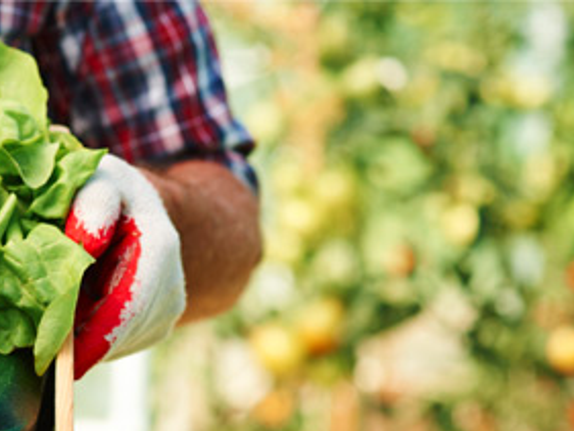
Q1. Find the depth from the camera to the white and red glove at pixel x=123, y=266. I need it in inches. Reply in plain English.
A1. From the viewpoint of this photo, the white and red glove at pixel x=123, y=266 is 40.8 inches away.

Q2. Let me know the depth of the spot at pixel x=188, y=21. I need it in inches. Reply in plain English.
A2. Measured from the camera, the spot at pixel x=188, y=21 is 51.5 inches away.

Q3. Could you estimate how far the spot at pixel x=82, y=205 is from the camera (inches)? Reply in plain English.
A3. The spot at pixel x=82, y=205 is at a depth of 39.8 inches.

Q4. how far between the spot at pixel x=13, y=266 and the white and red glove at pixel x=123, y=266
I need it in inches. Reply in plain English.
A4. The direct distance between the spot at pixel x=13, y=266 and the white and red glove at pixel x=123, y=266 works out to 3.1 inches.

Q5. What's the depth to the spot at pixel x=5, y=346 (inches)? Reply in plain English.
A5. The depth of the spot at pixel x=5, y=346 is 38.8 inches.

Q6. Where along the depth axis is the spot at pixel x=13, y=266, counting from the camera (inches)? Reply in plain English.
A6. Relative to the camera, the spot at pixel x=13, y=266 sits at a depth of 38.9 inches.

